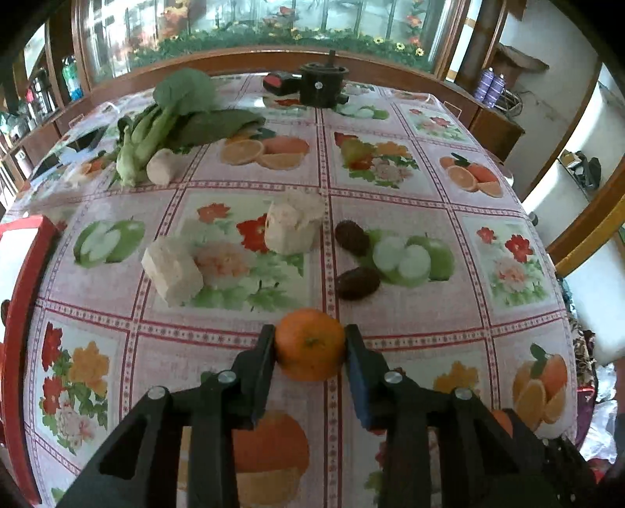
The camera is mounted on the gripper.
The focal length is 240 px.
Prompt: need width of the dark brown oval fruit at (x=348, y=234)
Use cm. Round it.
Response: approximately 2 centimetres

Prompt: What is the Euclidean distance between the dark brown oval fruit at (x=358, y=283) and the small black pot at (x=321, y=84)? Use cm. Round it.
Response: approximately 28 centimetres

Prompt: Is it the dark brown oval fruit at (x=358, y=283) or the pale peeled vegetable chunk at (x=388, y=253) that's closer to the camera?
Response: the dark brown oval fruit

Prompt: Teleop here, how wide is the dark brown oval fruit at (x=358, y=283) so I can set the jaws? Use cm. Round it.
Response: approximately 2 centimetres

